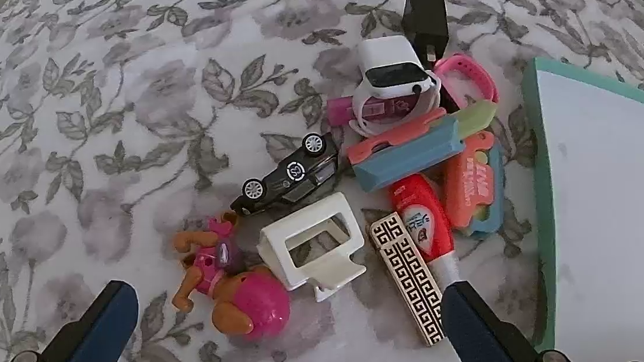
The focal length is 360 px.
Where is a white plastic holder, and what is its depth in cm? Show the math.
Position in the image: (332, 271)
Edge pixels: (274, 273), (360, 230)
Size in the image = sqrt((360 - 274)^2 + (273 - 230)^2) = 96 px
Actual size: about 5.4 cm
Distance = focal length * actual size / size in the image = 360 * 5.4 / 96 = 20.3 cm
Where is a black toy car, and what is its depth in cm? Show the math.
Position in the image: (310, 166)
Edge pixels: (241, 214), (335, 143)
Size in the image = sqrt((335 - 241)^2 + (214 - 143)^2) = 118 px
Actual size: about 7.0 cm
Distance = focal length * actual size / size in the image = 360 * 7.0 / 118 = 21.4 cm
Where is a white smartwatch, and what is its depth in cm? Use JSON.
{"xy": [391, 66], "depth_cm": 22.0}
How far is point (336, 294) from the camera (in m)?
0.204
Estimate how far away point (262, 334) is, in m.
0.177
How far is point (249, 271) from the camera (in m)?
0.199
